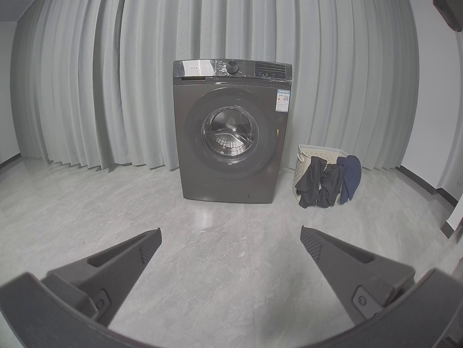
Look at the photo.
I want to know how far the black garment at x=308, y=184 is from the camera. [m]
0.836

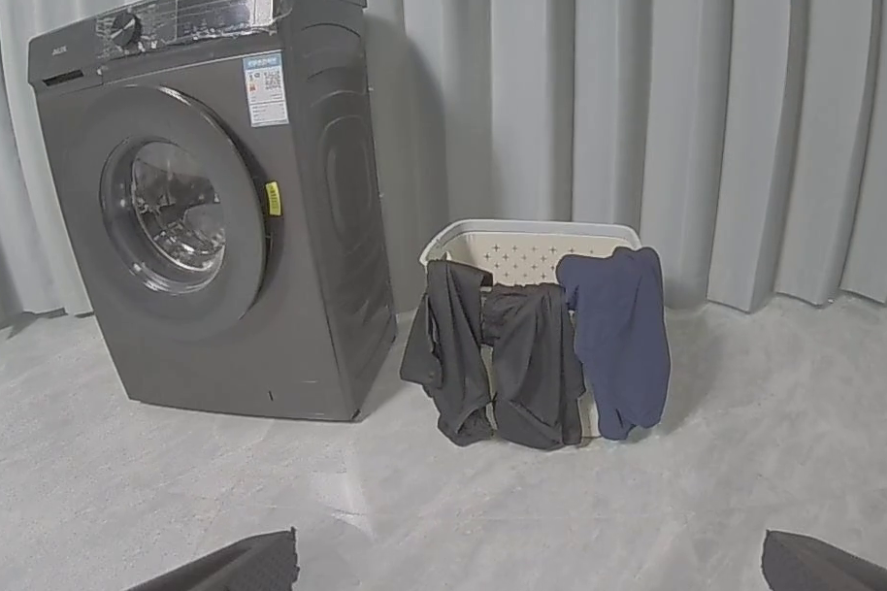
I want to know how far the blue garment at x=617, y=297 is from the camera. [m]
0.789

